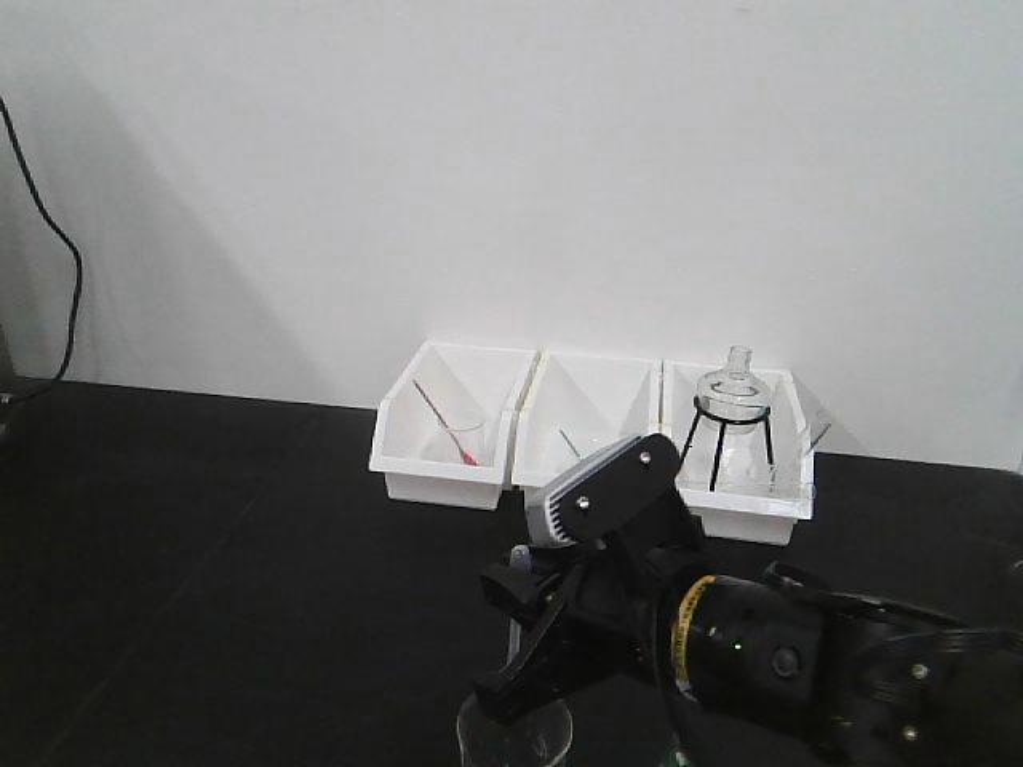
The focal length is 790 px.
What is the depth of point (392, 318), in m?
1.062
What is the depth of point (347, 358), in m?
1.097
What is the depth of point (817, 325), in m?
0.964
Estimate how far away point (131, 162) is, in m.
1.048
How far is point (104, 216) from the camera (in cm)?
108.8
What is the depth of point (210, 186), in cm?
104.2
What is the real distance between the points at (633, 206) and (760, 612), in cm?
68.6
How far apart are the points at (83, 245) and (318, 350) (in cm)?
36.1
